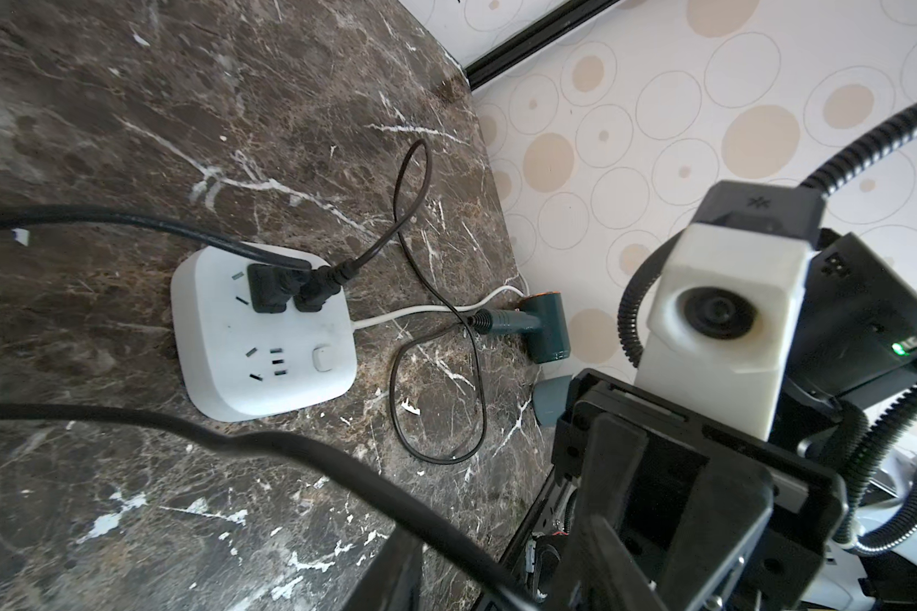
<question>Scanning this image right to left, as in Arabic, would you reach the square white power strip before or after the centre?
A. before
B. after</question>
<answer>B</answer>
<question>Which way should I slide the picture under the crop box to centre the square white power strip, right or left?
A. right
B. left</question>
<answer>A</answer>
